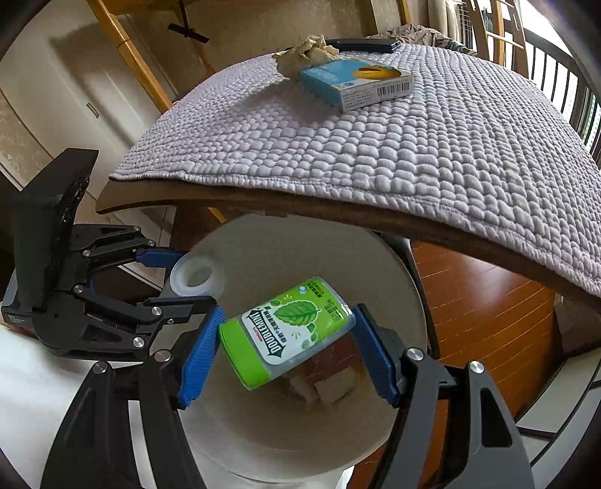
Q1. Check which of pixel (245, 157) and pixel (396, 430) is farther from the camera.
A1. Pixel (245, 157).

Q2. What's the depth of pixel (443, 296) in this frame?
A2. About 93.3 cm.

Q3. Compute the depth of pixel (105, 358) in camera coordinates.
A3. About 9.4 cm.

